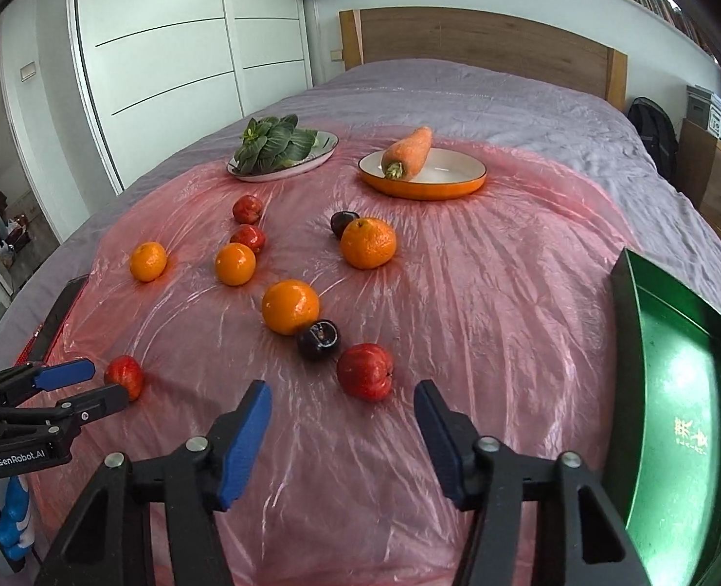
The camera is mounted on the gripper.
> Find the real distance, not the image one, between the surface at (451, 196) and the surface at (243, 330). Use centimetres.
Approx. 26.1 centimetres.
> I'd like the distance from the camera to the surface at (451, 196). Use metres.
Approx. 0.322 metres.
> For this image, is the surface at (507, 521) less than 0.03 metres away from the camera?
No.
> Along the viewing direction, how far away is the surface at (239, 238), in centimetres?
Approx. 26.4 centimetres.
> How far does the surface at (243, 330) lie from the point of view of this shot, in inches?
Approx. 8.1 inches.
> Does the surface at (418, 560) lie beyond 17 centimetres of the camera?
No.
